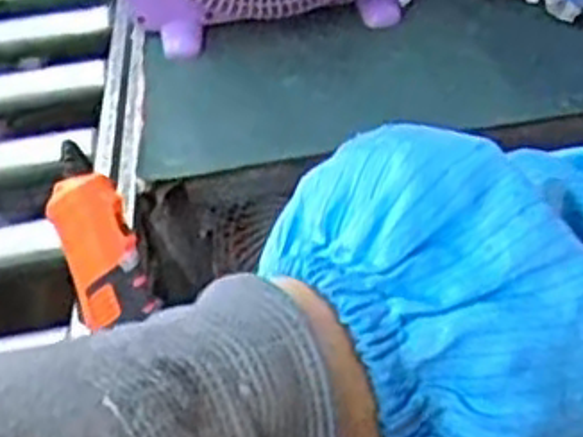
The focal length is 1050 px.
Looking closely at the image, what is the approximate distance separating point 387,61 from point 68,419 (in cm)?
85.6

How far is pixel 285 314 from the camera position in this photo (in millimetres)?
239

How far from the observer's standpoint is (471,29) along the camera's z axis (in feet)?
3.387

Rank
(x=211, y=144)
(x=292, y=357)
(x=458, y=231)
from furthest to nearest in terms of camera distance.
(x=211, y=144) > (x=458, y=231) > (x=292, y=357)

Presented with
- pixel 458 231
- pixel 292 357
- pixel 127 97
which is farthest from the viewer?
pixel 127 97

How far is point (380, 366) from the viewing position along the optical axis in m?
0.254

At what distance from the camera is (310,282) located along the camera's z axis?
0.862 feet

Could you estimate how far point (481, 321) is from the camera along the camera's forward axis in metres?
0.255

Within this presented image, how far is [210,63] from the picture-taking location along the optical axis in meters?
1.058

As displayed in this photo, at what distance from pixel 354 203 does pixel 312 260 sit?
0.73 inches

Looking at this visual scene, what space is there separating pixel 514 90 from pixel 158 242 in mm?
347

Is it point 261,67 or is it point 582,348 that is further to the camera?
point 261,67

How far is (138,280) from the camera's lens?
0.722m

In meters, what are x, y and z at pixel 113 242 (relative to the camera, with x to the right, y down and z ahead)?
(-0.115, 0.015, 0.711)

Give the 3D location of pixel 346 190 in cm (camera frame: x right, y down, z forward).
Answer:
(1.4, -0.7, 27.8)

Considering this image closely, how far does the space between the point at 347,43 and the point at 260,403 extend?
2.764ft

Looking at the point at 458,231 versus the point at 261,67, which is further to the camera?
the point at 261,67

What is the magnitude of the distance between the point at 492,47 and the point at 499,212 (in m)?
0.761

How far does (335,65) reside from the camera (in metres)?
1.010

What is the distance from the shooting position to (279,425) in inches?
9.13

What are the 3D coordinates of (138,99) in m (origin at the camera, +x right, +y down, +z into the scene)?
(-0.146, -0.115, 1.031)

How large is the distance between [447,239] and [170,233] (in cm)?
71.2

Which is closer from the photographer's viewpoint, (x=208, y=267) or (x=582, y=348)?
(x=582, y=348)
